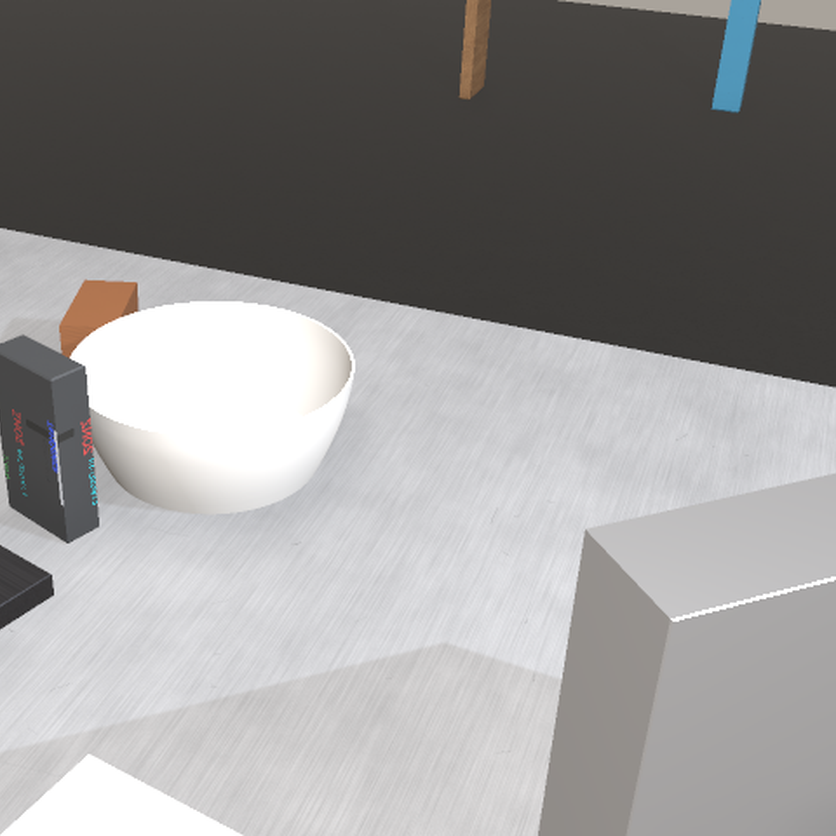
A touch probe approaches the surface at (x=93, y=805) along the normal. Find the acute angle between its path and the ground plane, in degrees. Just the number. 90
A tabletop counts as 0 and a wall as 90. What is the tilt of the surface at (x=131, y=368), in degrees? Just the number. 72
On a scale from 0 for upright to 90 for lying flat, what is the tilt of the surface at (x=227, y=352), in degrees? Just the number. 18
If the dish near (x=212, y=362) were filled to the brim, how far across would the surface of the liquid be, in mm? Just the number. 136
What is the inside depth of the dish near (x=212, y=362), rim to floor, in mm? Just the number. 48
